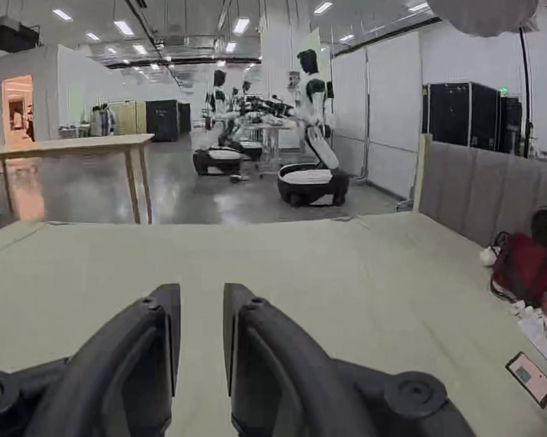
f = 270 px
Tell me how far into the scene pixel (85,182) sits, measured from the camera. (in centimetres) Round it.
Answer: 345cm
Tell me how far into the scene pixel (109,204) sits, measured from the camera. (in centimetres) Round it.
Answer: 261cm
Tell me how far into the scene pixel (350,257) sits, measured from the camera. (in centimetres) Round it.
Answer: 90cm
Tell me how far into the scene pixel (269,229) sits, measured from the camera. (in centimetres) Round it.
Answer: 110cm
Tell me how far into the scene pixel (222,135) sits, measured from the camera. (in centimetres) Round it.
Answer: 385cm
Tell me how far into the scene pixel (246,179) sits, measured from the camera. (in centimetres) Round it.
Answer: 367cm
